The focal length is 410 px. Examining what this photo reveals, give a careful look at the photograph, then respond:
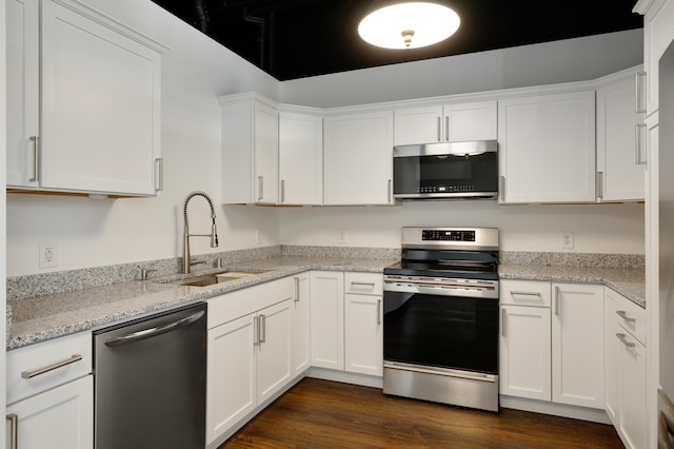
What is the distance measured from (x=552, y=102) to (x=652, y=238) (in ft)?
4.97

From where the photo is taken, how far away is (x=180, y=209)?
2.71m

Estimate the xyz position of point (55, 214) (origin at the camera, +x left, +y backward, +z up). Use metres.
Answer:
(1.34, -1.93, 0.05)

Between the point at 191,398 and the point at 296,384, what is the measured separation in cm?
130

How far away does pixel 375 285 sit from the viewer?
297cm

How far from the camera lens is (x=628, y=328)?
2.04 meters

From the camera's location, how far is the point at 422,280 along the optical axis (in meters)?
2.81

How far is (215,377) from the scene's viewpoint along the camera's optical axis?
82.8 inches

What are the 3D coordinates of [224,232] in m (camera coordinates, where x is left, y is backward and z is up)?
(0.86, -3.13, -0.06)

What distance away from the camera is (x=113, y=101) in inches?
72.3

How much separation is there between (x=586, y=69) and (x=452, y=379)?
2497 millimetres

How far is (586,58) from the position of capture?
10.0 feet

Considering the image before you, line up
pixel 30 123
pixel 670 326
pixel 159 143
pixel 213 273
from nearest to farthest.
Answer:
pixel 670 326
pixel 30 123
pixel 159 143
pixel 213 273

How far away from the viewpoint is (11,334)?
4.05 ft

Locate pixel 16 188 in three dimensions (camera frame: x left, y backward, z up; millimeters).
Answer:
(1183, -1497, 134)

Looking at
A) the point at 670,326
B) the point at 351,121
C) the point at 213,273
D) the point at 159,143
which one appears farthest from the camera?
the point at 351,121

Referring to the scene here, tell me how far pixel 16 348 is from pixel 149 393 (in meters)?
0.58

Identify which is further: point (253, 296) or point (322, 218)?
point (322, 218)

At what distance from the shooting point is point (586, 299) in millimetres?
2494

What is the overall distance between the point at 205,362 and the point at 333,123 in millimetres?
2138

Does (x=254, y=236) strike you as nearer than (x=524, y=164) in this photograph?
No

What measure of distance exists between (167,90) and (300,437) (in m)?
2.28

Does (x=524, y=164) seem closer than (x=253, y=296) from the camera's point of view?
No
